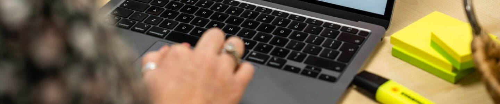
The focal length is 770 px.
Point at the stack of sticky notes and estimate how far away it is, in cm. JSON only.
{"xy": [436, 46], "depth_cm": 76.0}
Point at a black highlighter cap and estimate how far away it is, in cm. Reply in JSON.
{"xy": [369, 81], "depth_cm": 73.5}
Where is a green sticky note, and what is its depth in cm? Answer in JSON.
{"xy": [430, 66], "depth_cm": 76.0}
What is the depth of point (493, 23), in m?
0.844
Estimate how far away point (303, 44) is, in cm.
79.8
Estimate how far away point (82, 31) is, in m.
0.414
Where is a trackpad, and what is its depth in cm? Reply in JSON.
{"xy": [151, 49], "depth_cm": 82.3}
